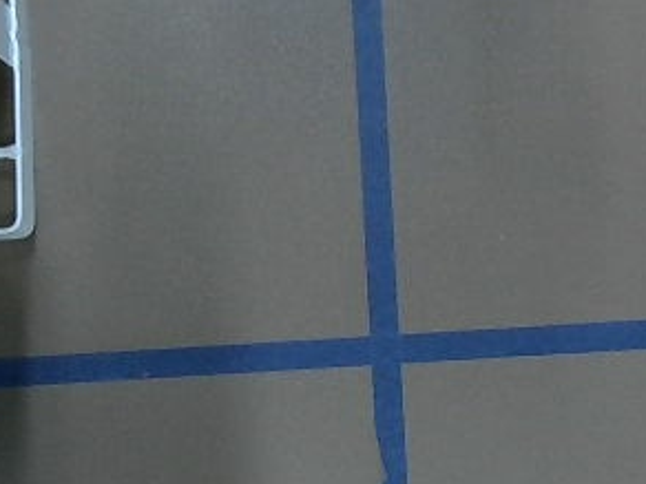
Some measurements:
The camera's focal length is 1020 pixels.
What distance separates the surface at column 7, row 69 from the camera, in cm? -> approx. 35.4 cm
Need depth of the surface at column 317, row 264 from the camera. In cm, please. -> approx. 34.5 cm
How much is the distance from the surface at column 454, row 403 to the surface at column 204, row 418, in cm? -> approx. 8.4 cm
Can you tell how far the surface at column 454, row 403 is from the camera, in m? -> approx. 0.339 m
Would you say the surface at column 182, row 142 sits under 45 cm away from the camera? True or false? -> true
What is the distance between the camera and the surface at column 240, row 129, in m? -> approx. 0.351 m
